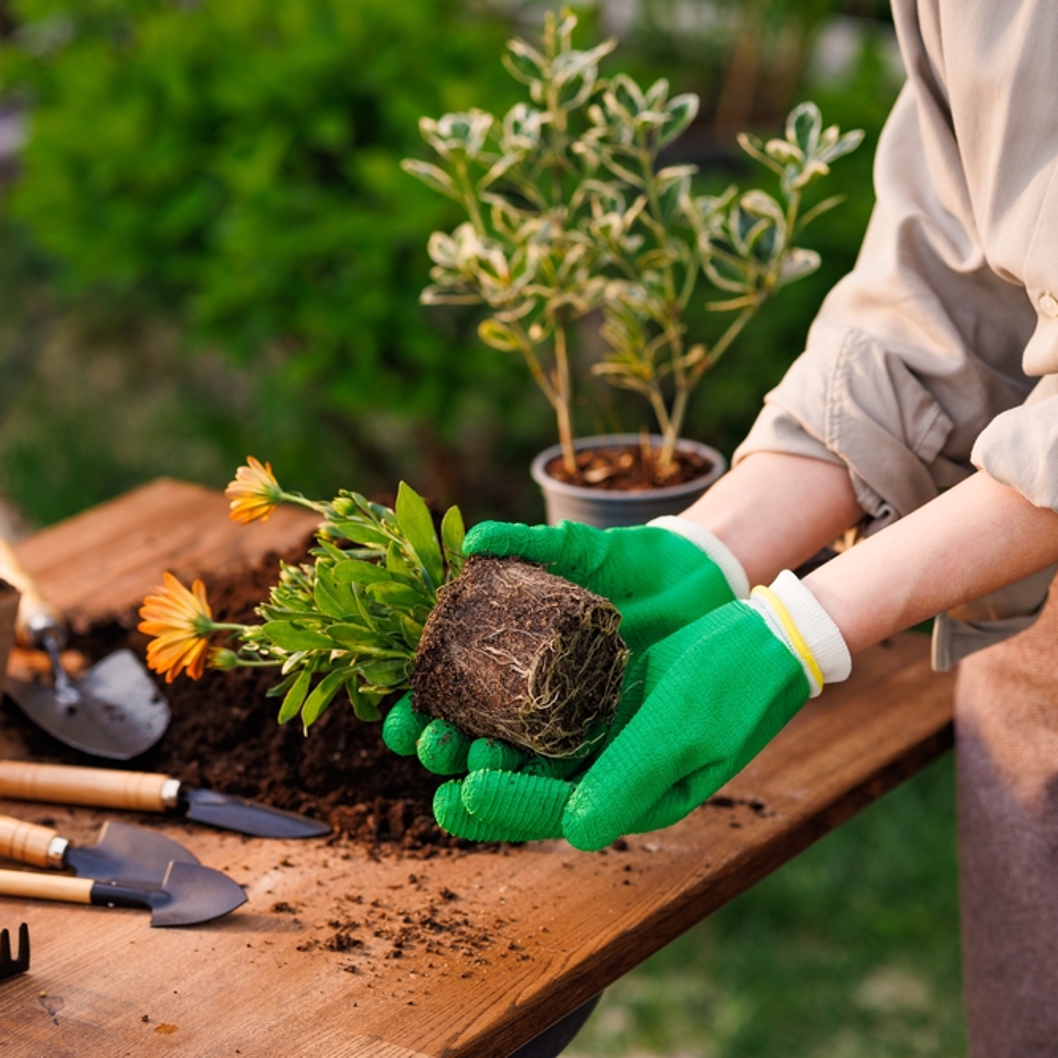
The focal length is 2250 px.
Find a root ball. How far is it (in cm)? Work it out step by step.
Pixel: (521, 657)
Opposite edges: (427, 622), (617, 693)
Size in the image = √((617 − 427)² + (693 − 622)²) = 203 px
True size ≈ 9.3 cm
Depth = focal length × true size / size in the image = 2250 × 9.3 / 203 = 103.1 cm
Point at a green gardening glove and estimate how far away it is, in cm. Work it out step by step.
Pixel: (673, 725)
Opposite edges: (467, 836), (831, 624)
Size in the image = √((831 − 467)² + (836 − 624)²) = 421 px
True size ≈ 19.3 cm
Depth = focal length × true size / size in the image = 2250 × 19.3 / 421 = 103.1 cm
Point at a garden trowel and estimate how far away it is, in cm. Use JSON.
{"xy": [86, 701], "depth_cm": 126.5}
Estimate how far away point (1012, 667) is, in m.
1.27
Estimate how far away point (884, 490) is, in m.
1.16
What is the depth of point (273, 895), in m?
1.10
